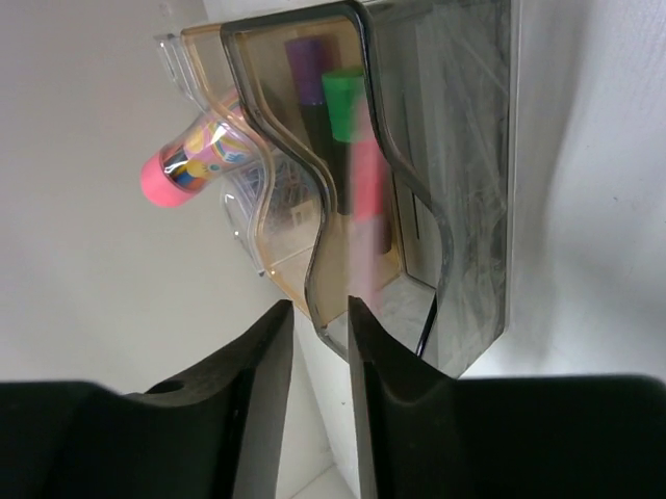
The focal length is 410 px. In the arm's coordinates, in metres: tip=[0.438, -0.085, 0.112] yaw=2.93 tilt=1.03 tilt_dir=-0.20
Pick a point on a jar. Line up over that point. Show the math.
Jar: pixel (198, 161)
Going straight down, the gripper lands at: (488, 217)
Error right in the image ≈ -0.172 m
Error up in the image ≈ -0.050 m (measured parallel to the ground, though from here the point appears above the landing spot)
Image right, in the arm's axes = (cos(yaw), sin(yaw)) = (cos(2.93), sin(2.93)) = (-0.978, 0.210)
Image up, in the arm's axes = (-sin(yaw), cos(yaw)) = (-0.210, -0.978)
Move = error right × image right + error up × image up = -0.172 × (-0.978, 0.210) + (-0.050) × (-0.210, -0.978) = (0.179, 0.013) m
Target = tip + move = (0.438, -0.085) + (0.179, 0.013) = (0.617, -0.072) m
Length of the move = √(0.179² + 0.013²) = 0.179 m
Lined up before moving (within 0.02 m)? 0.179 ≥ 0.02, so no
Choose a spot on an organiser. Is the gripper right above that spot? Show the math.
Organiser: pixel (468, 207)
Going straight down, the gripper lands at: (488, 217)
Error right in the image ≈ 0.006 m (measured parallel to the ground, though from here the point appears left of the landing spot)
Error up in the image ≈ 0.025 m
Image right, in the arm's axes = (cos(yaw), sin(yaw)) = (cos(2.93), sin(2.93)) = (-0.978, 0.210)
Image up, in the arm's axes = (-sin(yaw), cos(yaw)) = (-0.210, -0.978)
Move = error right × image right + error up × image up = 0.006 × (-0.978, 0.210) + 0.025 × (-0.210, -0.978) = (-0.011, -0.023) m
Target = tip + move = (0.438, -0.085) + (-0.011, -0.023) = (0.427, -0.108) m
Length of the move = √((-0.011)² + (-0.023)²) = 0.025 m
Lined up (within 0.02 m)? 0.025 ≥ 0.02, so no
